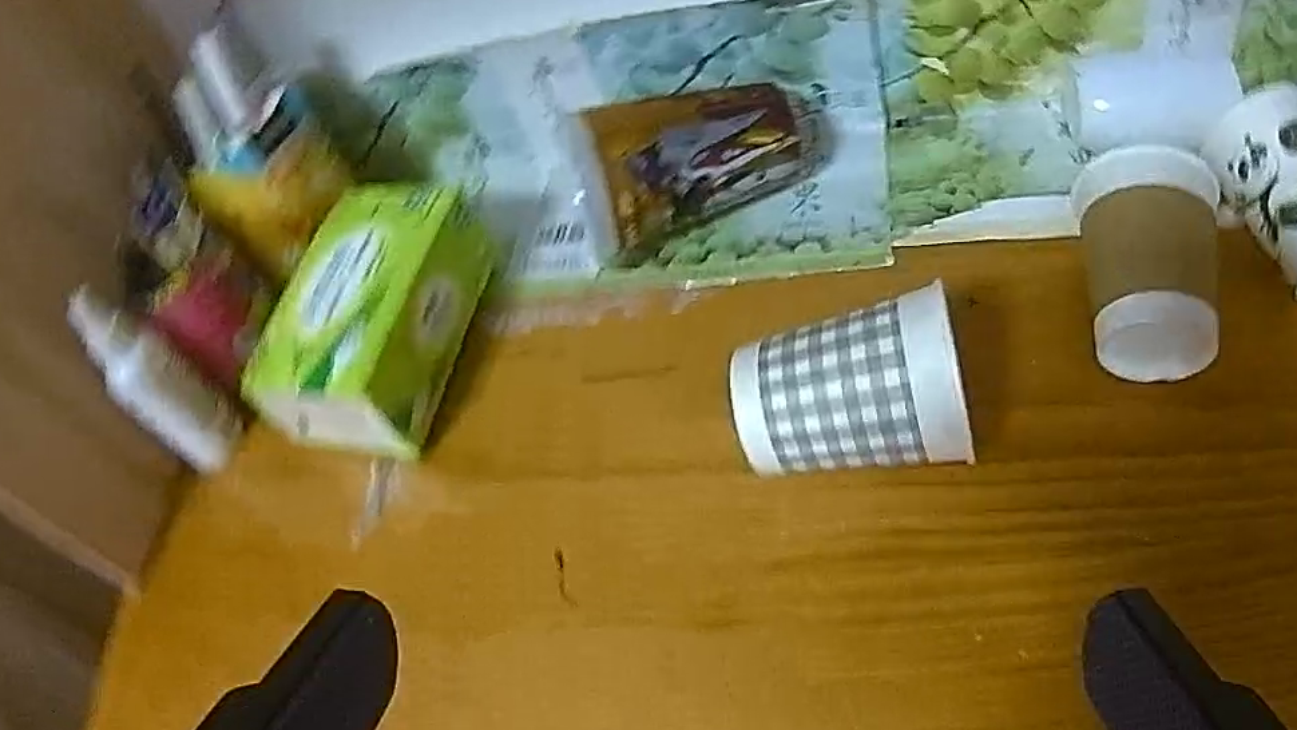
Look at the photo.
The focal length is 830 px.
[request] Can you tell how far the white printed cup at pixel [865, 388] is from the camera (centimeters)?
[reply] Looks like 28.9 centimeters.
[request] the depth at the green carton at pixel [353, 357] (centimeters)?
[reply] It's 34.7 centimeters away.
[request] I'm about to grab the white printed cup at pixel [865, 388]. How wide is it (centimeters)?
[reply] My estimate is 5.6 centimeters.
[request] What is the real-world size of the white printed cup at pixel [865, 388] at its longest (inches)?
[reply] around 3.4 inches
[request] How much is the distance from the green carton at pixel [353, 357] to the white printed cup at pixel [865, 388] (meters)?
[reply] Best guess: 0.226 meters.
